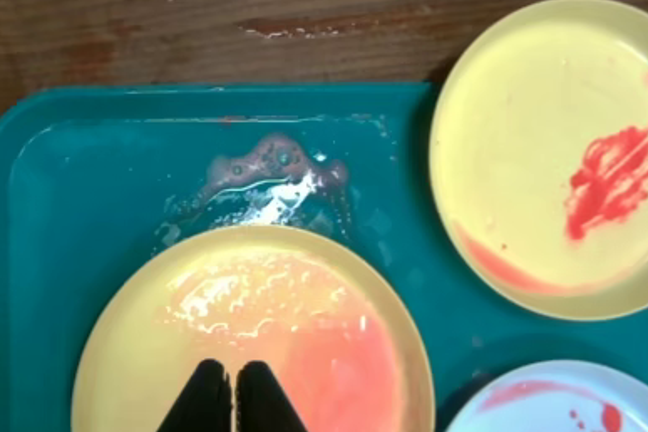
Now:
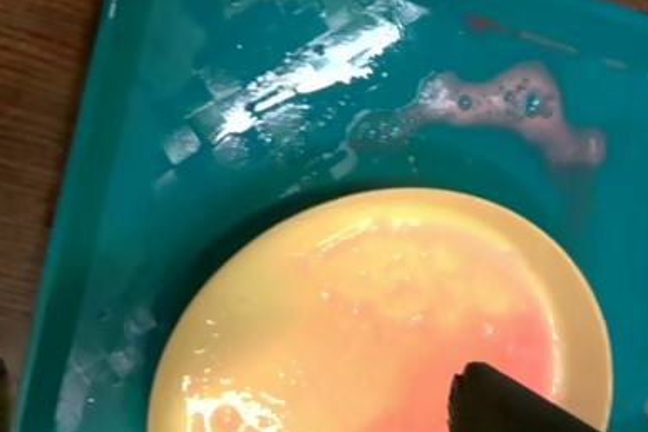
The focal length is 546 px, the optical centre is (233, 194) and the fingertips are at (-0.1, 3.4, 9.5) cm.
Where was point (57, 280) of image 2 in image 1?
out of view
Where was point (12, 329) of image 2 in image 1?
out of view
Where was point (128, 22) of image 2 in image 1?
out of view
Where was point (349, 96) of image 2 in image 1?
[157, 189]
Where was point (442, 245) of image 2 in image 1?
[260, 265]
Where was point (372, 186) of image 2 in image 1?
[185, 240]
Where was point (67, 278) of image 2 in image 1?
out of view
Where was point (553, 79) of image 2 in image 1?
[290, 138]
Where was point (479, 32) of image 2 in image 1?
[230, 125]
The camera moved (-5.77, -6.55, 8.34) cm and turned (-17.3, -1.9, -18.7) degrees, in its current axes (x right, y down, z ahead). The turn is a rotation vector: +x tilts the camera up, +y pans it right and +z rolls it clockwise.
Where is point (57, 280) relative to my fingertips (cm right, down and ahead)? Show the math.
Same point in image 1: out of view, so can't triangulate
Depth by eye ≈ 19.7 cm
Right of the camera = (x - centre x) · depth / focal length = (57 - 233) · 19.7 / 546 = -6.4 cm
Down from the camera = (y - centre y) · depth / focal length = (280 - 194) · 19.7 / 546 = 3.1 cm
Offset = (right, down, depth) - fingertips = (-6.4, 3.1, 19.7) - (-0.1, 3.4, 9.5) = (-6.3, -0.3, 10.2) cm
Would closing now pinch that exact spot? no
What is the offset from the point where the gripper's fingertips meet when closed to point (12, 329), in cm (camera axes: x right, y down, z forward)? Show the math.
Same point in image 1: out of view, so can't triangulate
Depth by eye ≈ 21.1 cm
Right of the camera = (x - centre x) · depth / focal length = (12 - 233) · 21.1 / 546 = -8.5 cm
Down from the camera = (y - centre y) · depth / focal length = (329 - 194) · 21.1 / 546 = 5.2 cm
Offset = (right, down, depth) - fingertips = (-8.5, 5.2, 21.1) - (-0.1, 3.4, 9.5) = (-8.4, 1.8, 11.6) cm
Would closing now pinch that exact spot? no
